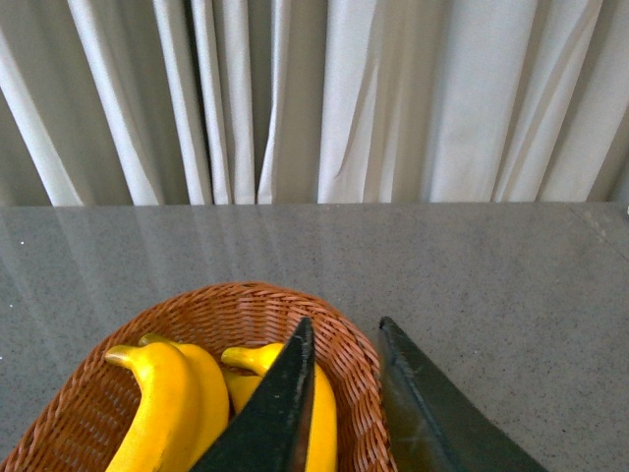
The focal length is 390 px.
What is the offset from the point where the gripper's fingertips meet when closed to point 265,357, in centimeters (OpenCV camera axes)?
(-4.9, 7.6, 23.0)

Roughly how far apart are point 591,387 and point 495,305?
0.395 feet

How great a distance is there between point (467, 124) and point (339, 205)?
0.752 feet

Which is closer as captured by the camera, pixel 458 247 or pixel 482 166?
pixel 458 247

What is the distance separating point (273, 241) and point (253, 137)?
0.163 m

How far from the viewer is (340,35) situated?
49.1 cm

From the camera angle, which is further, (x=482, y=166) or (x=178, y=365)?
(x=482, y=166)

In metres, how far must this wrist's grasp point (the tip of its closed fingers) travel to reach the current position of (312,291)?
0.375

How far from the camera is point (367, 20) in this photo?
475 millimetres

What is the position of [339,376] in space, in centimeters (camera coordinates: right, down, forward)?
(2.0, 11.1, 31.9)

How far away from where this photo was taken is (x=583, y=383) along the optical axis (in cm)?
36.2

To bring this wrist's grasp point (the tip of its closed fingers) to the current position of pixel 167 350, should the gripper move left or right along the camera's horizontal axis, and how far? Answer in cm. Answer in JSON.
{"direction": "left", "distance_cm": 11.5}

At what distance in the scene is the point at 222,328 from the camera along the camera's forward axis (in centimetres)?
37.4

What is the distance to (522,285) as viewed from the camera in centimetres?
48.1

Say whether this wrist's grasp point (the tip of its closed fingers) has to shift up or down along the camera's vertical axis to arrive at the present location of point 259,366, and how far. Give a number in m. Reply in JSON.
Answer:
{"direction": "down", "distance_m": 0.084}

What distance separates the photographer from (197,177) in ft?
2.044

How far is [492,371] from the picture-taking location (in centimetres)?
37.6

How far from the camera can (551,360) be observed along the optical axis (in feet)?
1.263

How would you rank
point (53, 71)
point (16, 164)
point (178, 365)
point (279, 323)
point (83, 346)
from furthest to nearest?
point (16, 164)
point (53, 71)
point (83, 346)
point (279, 323)
point (178, 365)

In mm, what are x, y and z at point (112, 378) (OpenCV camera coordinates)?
(-163, 111, 314)

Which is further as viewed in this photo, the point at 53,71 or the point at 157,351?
the point at 53,71

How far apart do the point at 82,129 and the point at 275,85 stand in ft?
1.089

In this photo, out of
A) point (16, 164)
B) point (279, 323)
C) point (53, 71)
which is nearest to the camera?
point (279, 323)

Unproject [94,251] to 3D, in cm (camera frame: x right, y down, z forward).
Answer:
(-30.9, 1.5, 54.7)

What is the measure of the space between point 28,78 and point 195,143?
0.774 ft

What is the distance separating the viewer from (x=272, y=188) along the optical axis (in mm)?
636

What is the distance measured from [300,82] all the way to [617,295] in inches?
19.29
